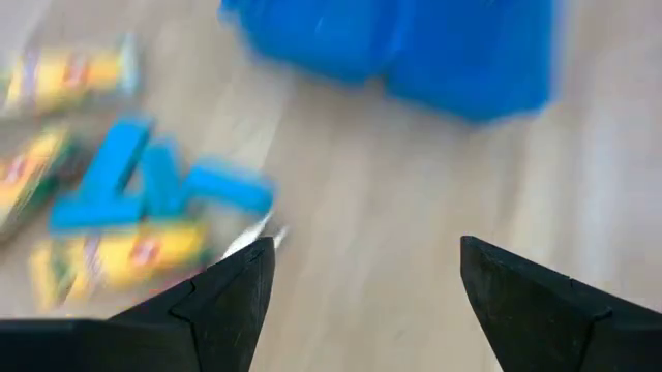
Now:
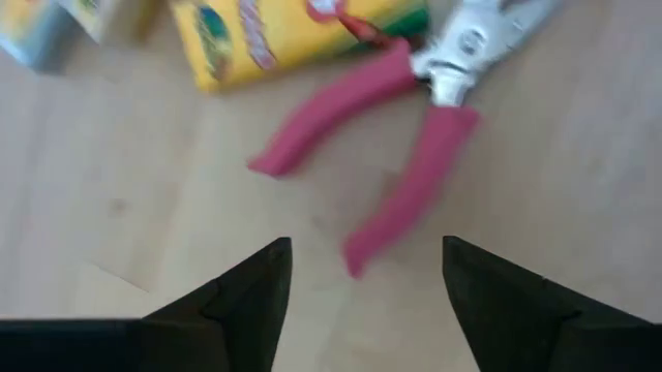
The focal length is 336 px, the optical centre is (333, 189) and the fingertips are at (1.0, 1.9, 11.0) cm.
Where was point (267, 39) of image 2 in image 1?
[104, 270]
